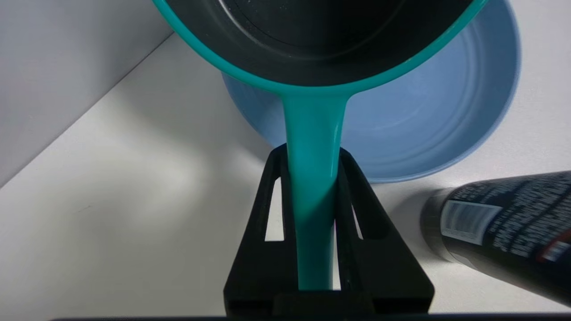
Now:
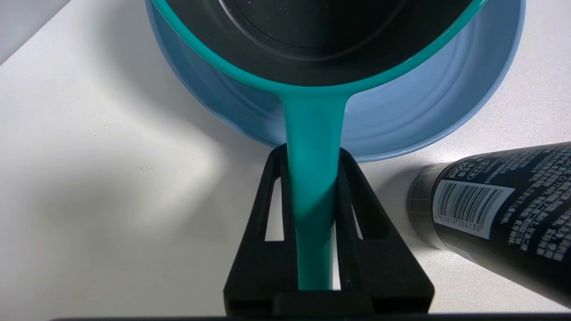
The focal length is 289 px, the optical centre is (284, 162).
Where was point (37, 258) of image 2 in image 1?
[115, 249]
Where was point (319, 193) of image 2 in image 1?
moved
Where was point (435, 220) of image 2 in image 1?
[442, 233]
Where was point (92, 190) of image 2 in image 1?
[160, 196]
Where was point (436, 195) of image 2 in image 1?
[443, 212]
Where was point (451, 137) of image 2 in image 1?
[459, 166]
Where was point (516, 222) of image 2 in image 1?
[501, 231]
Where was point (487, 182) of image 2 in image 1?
[483, 202]
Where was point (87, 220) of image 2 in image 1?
[154, 220]
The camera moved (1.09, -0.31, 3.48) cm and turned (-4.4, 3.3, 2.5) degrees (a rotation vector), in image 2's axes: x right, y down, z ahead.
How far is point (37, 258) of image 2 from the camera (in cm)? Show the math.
Match in image 1: (115, 249)
Lens distortion: small
With the camera's turn undone = (115, 249) rotated by (4.4, -3.3, -2.5) degrees = (99, 236)
Shift in x = 99 - 37 = 62 px
Pixels from centre = 99 - 284 = -185 px
Depth = (focal length * move right - pixels from centre * move ahead) / shift = (289 * 1.09 - (-185) * 3.48) / 62 = (315.01 - (-643.8)) / 62 = 958.81 / 62 = 15.5 cm
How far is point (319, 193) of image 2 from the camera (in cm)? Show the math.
Match in image 1: it moved, so can't triangulate
Estimated depth ~ 10.8 cm
